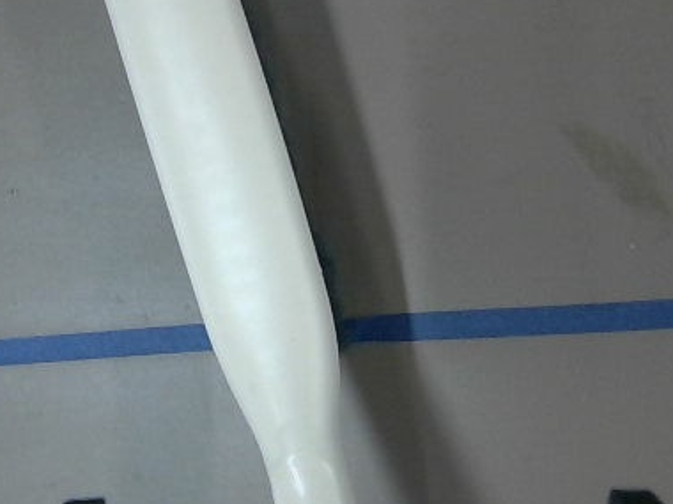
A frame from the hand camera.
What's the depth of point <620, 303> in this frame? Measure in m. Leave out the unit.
0.281
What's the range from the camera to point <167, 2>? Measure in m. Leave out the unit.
0.225
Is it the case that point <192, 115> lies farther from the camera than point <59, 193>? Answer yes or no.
No
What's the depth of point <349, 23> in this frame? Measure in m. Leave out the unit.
0.277
